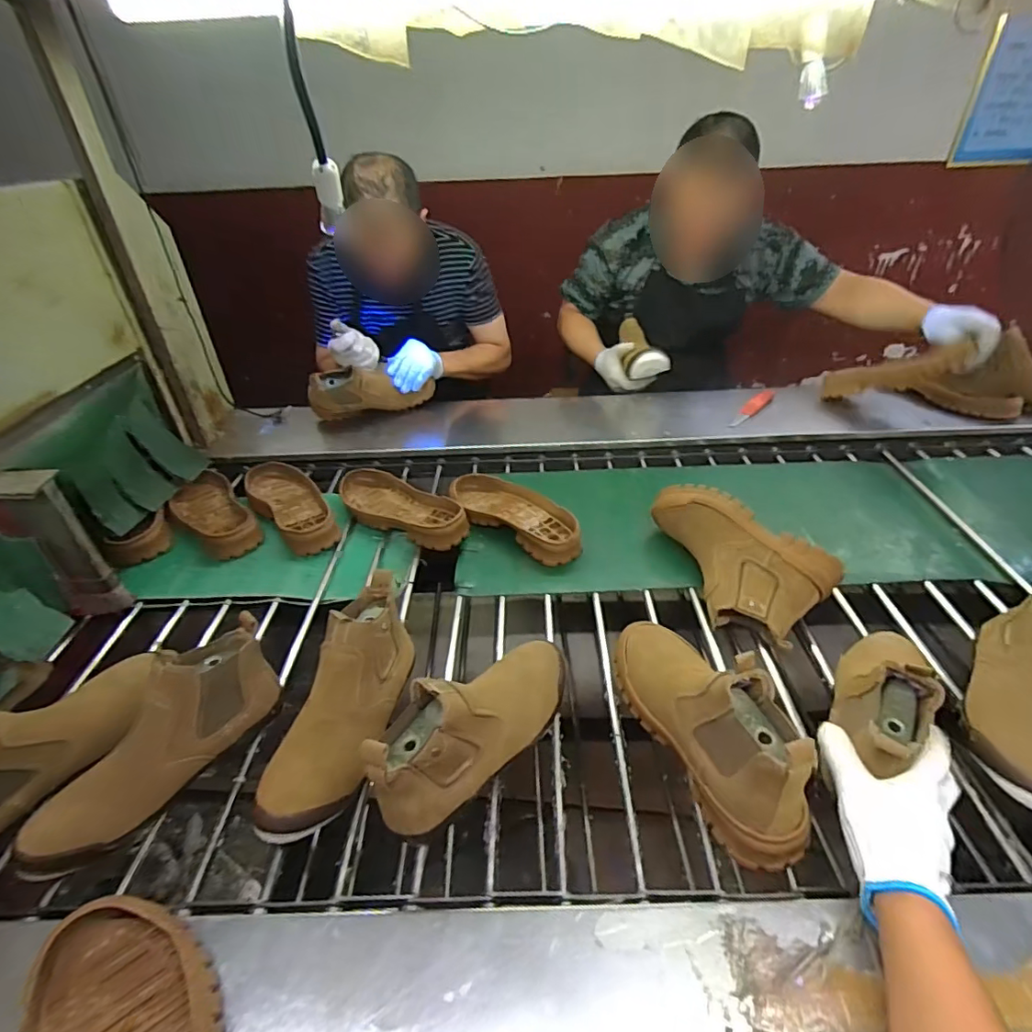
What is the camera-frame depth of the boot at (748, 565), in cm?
77.0
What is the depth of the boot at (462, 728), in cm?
56.1
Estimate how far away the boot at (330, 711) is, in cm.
58.0
